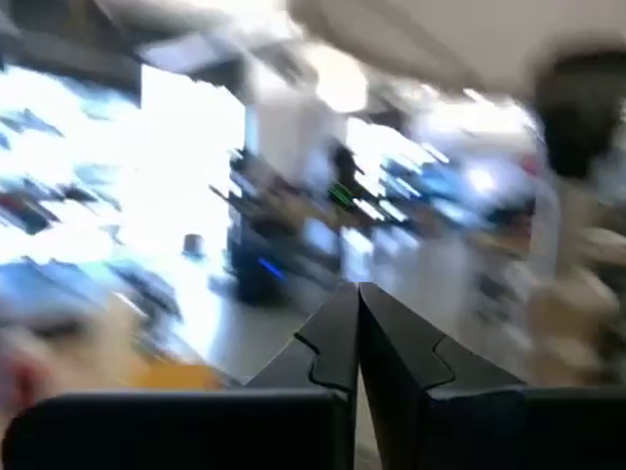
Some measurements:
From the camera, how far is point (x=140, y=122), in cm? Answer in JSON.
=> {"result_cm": 358}
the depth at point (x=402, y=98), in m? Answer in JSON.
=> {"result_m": 3.79}
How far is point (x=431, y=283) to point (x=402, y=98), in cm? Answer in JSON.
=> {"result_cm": 169}
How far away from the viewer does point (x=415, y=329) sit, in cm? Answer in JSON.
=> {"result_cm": 8}
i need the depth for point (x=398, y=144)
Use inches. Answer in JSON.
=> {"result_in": 150}
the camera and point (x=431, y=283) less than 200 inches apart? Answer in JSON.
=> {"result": true}
